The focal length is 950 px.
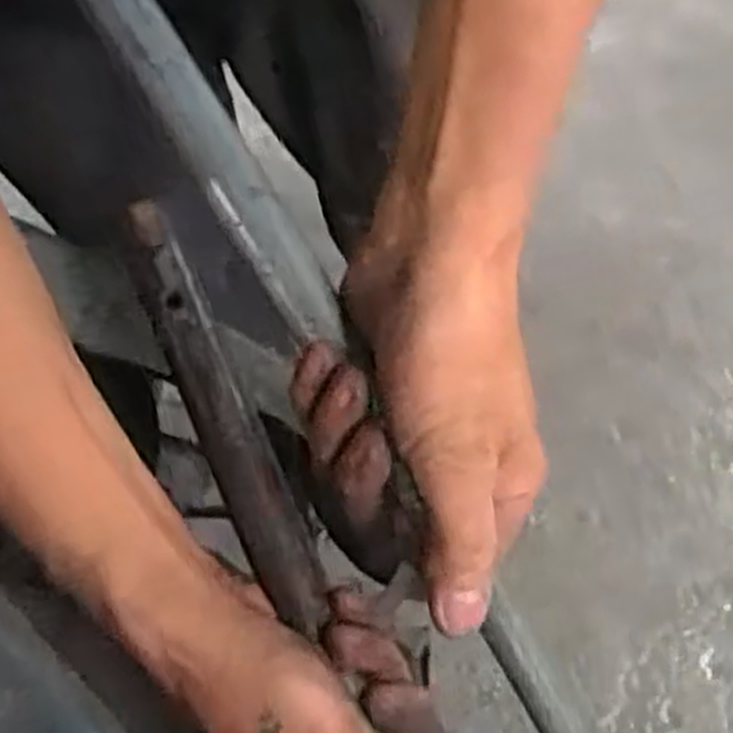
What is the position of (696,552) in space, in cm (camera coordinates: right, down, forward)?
(42.9, 24.2, 118.3)

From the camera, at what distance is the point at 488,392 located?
31.5cm

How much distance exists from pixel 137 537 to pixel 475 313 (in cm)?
14.2

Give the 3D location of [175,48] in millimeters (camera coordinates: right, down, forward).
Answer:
(-71, -118, 384)

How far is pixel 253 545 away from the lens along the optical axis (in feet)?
1.207

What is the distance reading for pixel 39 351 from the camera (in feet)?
1.158

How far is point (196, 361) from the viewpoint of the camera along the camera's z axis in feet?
1.286

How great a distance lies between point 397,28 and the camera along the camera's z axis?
2.127 feet

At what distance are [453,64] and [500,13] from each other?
0.070 feet

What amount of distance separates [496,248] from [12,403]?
6.87 inches

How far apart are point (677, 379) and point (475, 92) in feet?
3.401

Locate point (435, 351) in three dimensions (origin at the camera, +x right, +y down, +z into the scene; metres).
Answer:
(0.023, -0.004, 0.314)

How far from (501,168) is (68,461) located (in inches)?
7.09

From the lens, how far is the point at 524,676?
31.1 centimetres

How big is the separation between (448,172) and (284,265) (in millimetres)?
69

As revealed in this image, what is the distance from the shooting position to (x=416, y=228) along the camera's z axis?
329 millimetres

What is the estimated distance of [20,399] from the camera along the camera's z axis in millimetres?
339

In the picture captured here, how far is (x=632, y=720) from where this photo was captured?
3.615 feet
